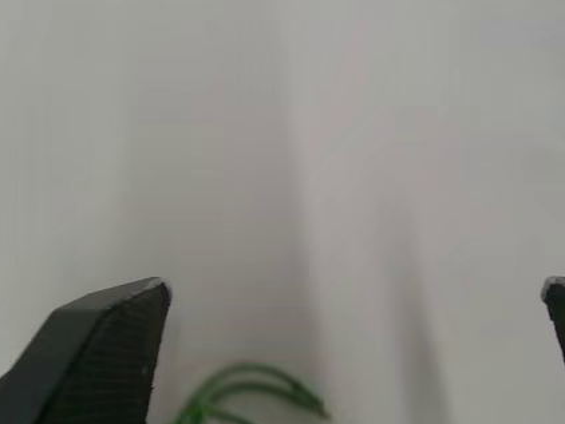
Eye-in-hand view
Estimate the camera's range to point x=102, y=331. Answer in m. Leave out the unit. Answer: 0.072
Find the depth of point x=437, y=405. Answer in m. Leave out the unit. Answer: 0.155
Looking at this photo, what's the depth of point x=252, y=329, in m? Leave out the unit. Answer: 0.139
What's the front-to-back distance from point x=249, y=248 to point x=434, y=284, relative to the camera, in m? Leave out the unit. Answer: 0.027
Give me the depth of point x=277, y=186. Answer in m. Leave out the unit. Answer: 0.166
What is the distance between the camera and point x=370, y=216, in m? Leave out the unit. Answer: 0.178
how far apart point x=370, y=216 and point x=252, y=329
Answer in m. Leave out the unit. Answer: 0.062
